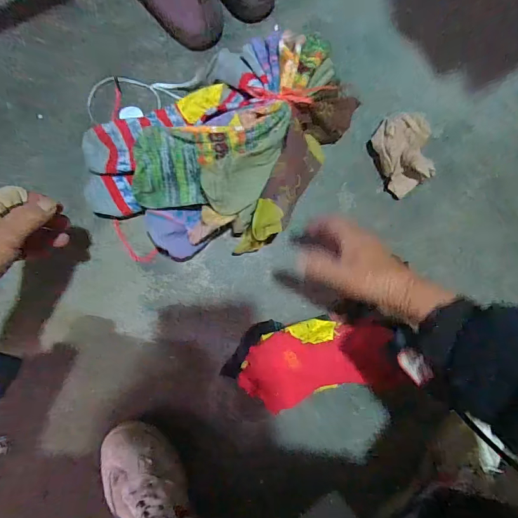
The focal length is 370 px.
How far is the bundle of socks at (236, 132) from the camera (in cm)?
45.5
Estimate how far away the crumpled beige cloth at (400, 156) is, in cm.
50.5
